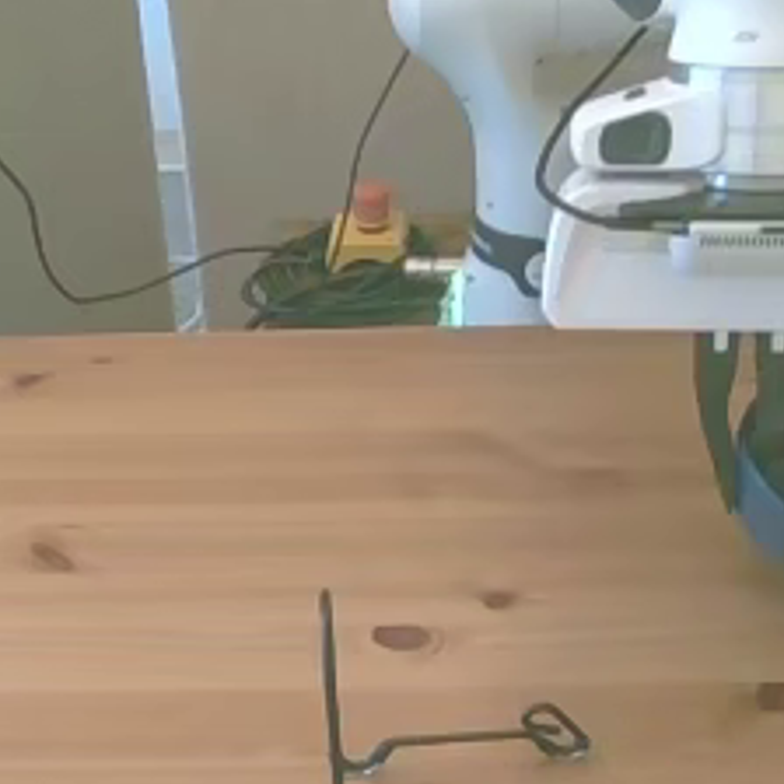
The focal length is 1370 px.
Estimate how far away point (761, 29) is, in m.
0.574
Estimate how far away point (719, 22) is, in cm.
58.3
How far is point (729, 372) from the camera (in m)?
0.662
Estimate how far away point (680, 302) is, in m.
0.646
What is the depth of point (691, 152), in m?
0.600
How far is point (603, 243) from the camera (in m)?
0.644
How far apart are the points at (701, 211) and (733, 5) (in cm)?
9.4
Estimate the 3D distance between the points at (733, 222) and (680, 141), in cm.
5.3
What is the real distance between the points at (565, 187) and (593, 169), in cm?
2.2
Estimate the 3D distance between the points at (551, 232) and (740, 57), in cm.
11.3
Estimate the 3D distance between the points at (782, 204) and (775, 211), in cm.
0.4
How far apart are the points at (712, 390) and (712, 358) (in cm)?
1.6
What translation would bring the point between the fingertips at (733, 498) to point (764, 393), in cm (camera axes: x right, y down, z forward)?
0.5, -5.2, -3.5
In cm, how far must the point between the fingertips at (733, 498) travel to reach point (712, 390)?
6.5
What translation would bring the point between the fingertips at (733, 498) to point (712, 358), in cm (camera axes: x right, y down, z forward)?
-2.1, -6.9, -3.7
